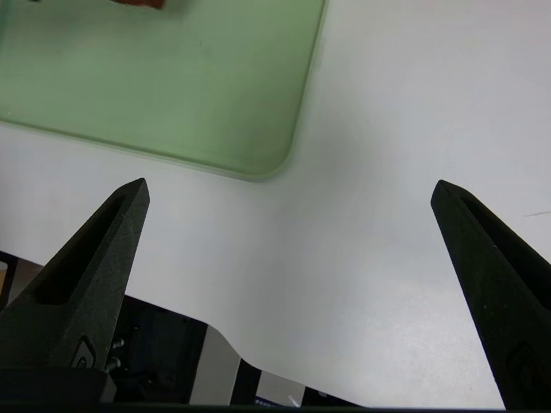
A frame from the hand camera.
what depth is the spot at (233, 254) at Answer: approx. 34.8 cm
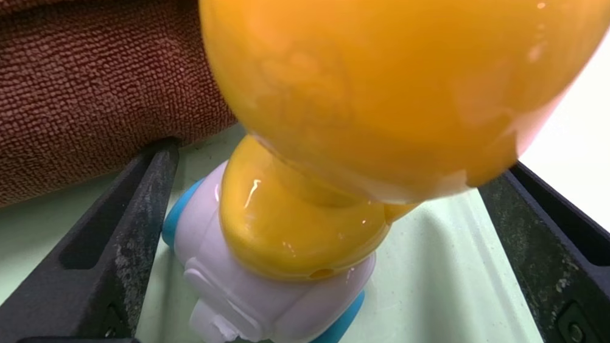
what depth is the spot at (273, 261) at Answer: approx. 8.1 cm
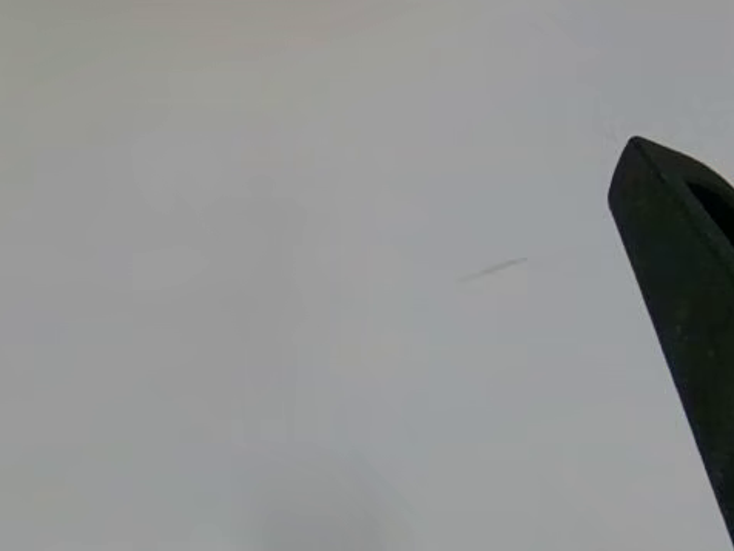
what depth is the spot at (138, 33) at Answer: approx. 38.2 cm
